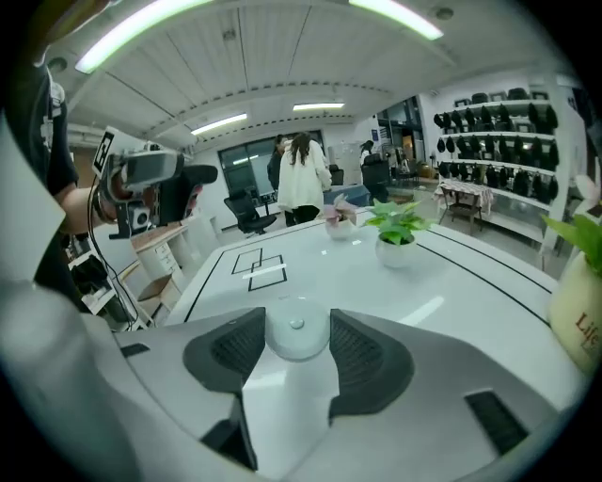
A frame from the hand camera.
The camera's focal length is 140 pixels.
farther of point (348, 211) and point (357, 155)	point (357, 155)
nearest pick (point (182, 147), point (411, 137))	point (182, 147)
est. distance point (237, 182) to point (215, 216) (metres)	1.3
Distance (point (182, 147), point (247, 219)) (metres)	3.4
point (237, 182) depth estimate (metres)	4.3
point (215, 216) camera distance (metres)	4.2
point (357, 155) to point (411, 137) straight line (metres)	3.5
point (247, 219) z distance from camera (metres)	2.5
